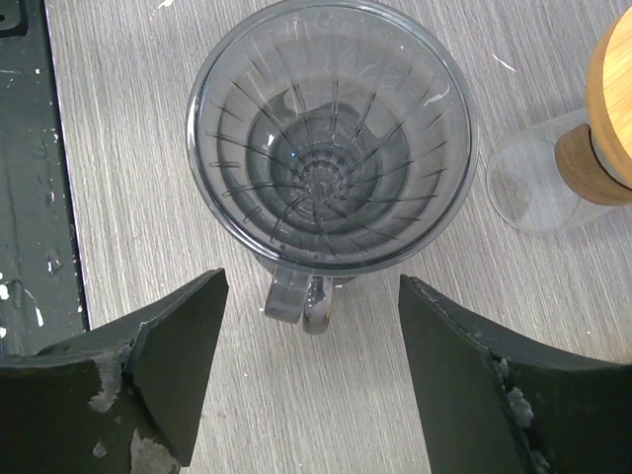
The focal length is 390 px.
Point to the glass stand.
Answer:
[538, 189]

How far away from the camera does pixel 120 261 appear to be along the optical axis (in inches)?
11.59

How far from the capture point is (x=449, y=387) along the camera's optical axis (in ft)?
0.310

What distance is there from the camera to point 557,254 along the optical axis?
0.312 metres

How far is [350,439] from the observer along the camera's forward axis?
28.5 centimetres

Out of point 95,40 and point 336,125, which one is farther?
point 95,40

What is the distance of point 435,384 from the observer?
105 mm

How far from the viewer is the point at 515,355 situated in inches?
2.80

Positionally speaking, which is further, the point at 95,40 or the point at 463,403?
the point at 95,40

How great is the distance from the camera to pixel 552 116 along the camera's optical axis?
0.328 metres

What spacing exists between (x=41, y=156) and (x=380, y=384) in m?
0.317

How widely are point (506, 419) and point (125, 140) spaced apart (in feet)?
1.058

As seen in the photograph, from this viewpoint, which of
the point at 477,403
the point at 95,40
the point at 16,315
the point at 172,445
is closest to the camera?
the point at 477,403

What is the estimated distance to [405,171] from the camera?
162 millimetres

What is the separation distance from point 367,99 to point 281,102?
0.038 m

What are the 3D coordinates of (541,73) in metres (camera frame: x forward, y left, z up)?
(0.333, -0.195, 0.142)

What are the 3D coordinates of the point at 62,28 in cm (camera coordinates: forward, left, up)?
(31.7, 21.1, 17.3)

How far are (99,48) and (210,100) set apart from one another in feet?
0.809
